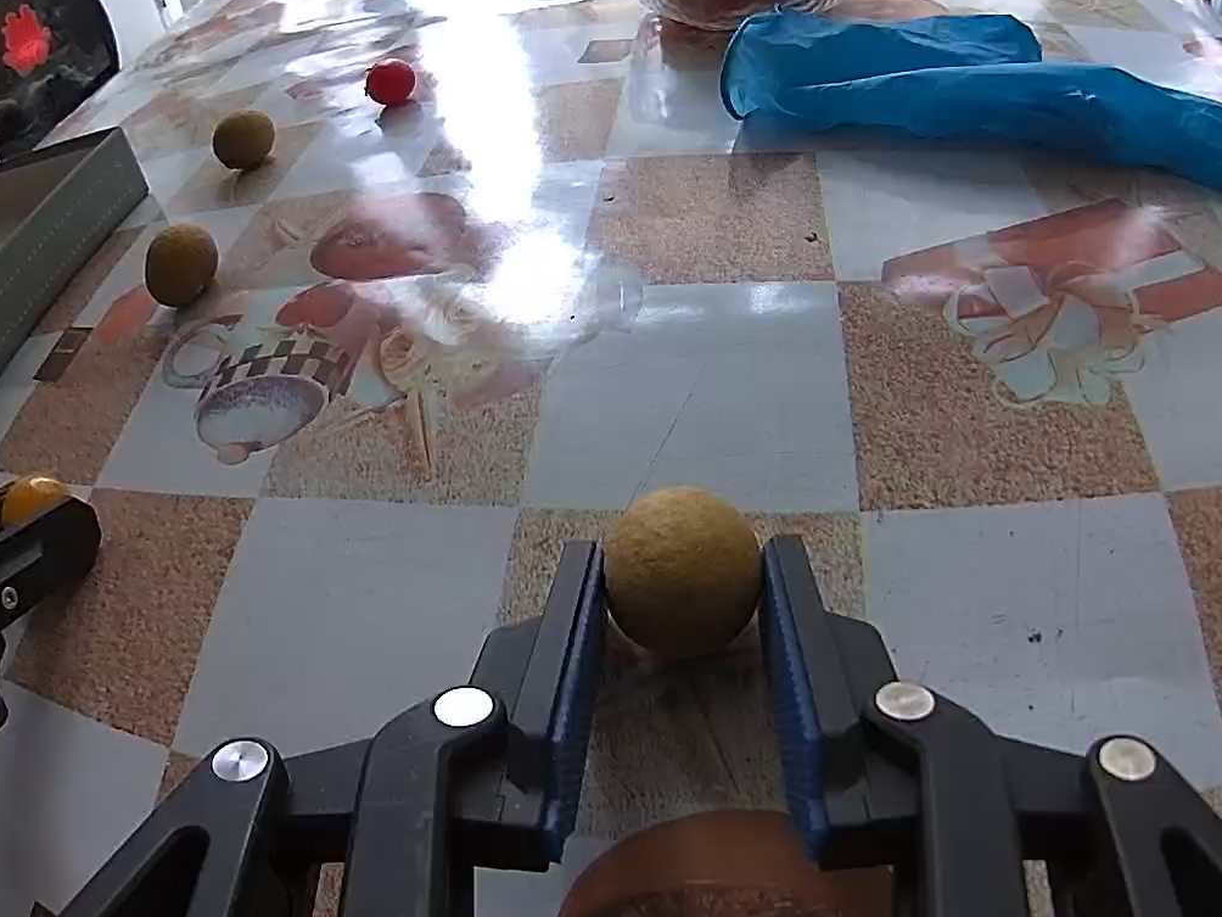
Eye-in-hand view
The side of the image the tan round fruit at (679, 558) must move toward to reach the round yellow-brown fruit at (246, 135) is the left.
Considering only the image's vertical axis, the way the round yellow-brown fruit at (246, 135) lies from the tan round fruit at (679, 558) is up.
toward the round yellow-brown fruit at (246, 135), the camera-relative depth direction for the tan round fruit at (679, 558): farther
